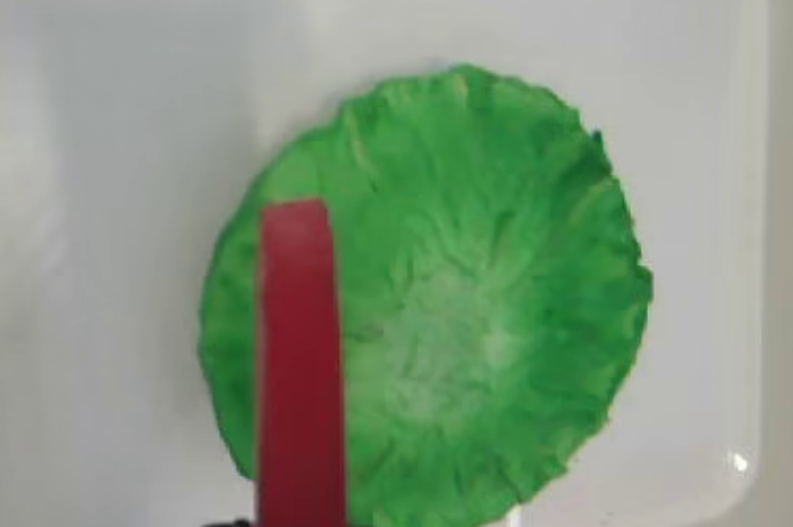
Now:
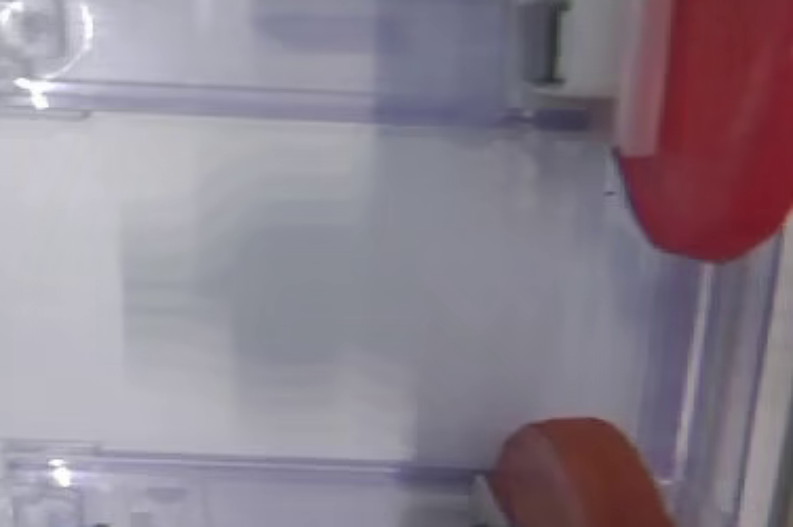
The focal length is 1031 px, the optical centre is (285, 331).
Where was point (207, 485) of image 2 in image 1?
out of view
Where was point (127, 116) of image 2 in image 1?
out of view
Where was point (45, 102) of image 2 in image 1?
out of view
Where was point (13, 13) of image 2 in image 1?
out of view
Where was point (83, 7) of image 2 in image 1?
out of view
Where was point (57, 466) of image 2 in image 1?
out of view
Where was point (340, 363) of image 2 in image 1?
out of view
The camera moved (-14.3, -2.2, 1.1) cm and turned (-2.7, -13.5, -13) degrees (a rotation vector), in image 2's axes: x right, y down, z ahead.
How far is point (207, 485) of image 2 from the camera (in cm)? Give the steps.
In image 1: out of view, so can't triangulate
Estimated depth ≈ 24.9 cm
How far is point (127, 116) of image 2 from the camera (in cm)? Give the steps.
In image 1: out of view, so can't triangulate
Estimated depth ≈ 22.5 cm
